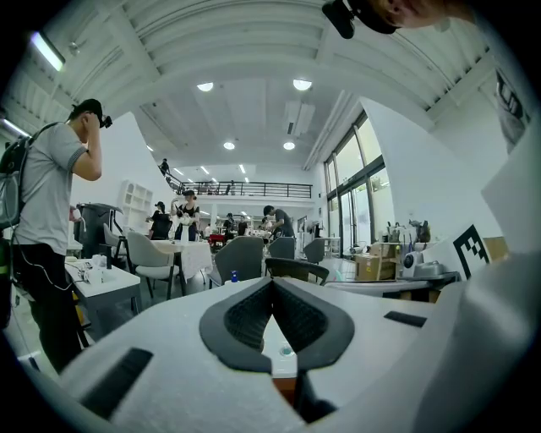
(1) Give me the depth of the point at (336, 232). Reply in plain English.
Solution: It's 4.7 meters away.
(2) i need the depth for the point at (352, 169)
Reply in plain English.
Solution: Somewhere near 3.7 meters.
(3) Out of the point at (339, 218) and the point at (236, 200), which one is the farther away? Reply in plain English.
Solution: The point at (236, 200) is further.
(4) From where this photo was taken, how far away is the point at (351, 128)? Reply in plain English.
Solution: Looks like 3.6 meters.
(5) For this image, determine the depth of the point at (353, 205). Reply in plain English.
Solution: About 3.8 meters from the camera.
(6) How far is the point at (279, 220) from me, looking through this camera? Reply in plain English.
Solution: About 2.6 meters.
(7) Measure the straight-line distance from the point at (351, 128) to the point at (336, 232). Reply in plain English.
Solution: Looks like 3.9 meters.
